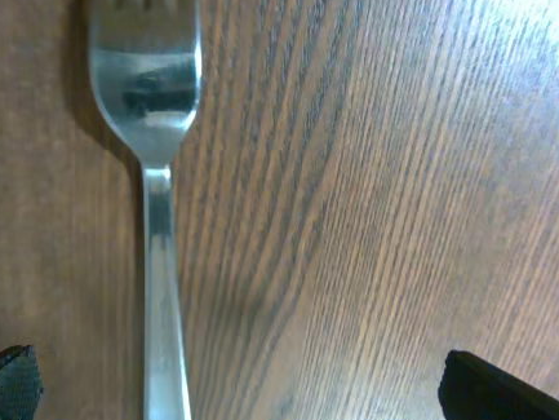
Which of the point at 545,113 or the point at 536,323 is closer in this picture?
the point at 545,113

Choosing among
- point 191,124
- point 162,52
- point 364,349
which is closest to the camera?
point 162,52

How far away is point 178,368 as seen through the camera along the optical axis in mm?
149

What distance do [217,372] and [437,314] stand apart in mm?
82

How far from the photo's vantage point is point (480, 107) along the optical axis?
0.131 meters

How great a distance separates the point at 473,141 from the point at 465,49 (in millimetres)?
27

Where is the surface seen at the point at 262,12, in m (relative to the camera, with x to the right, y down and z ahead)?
(-0.005, -0.053, 0.113)

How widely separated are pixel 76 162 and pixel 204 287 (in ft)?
0.188

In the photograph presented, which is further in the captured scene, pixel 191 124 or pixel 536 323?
pixel 536 323

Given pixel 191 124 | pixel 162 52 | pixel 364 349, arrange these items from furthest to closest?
pixel 364 349 → pixel 191 124 → pixel 162 52

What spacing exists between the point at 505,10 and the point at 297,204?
0.257 ft

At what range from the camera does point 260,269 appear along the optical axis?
14.0cm

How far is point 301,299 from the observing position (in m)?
0.146

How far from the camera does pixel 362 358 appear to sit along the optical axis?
158mm

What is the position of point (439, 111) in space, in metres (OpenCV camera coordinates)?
(0.047, -0.029, 0.130)

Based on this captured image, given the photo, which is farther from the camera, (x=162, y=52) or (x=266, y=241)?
(x=266, y=241)

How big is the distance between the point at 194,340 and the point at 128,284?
0.031 meters

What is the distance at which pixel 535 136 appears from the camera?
13.6 cm

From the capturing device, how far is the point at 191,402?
0.156 metres

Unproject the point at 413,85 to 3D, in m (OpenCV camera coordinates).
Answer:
(0.038, -0.036, 0.126)

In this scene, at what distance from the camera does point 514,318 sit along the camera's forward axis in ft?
0.524

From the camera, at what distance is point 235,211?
132 millimetres
